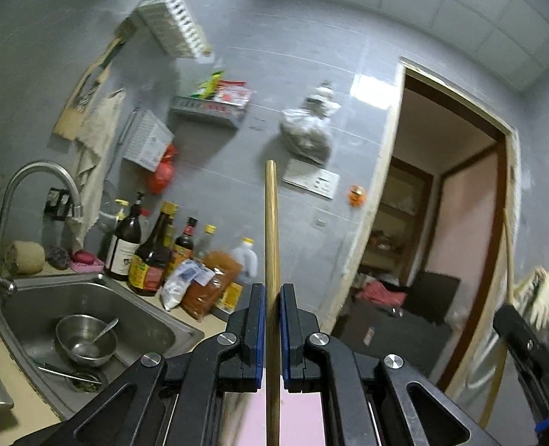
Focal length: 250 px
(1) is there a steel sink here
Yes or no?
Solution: Yes
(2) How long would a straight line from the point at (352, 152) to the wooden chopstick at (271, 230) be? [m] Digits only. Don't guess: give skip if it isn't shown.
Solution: 0.745
